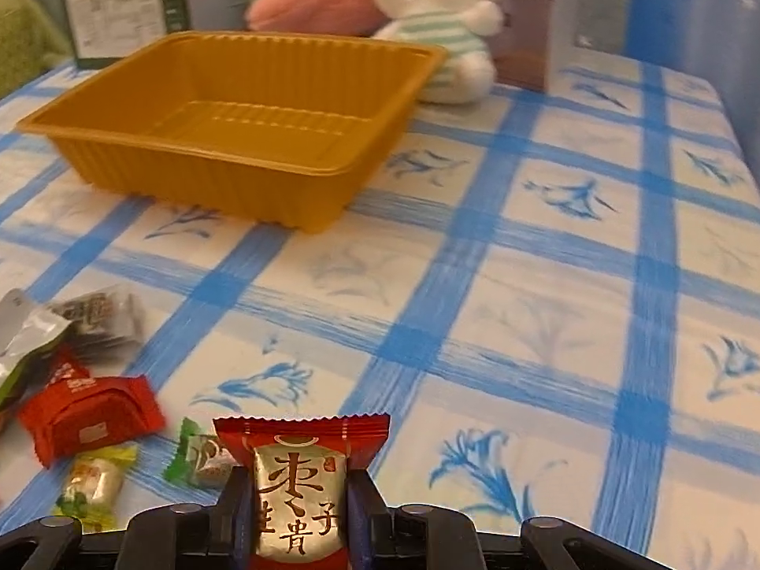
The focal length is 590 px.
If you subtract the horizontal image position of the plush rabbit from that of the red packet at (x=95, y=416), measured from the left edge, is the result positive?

no

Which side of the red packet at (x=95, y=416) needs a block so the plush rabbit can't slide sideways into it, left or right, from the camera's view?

right

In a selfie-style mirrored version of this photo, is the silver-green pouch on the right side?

yes

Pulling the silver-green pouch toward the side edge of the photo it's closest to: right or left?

left

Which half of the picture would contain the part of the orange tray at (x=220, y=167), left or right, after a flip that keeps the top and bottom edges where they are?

right

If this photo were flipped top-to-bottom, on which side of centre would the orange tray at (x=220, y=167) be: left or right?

left

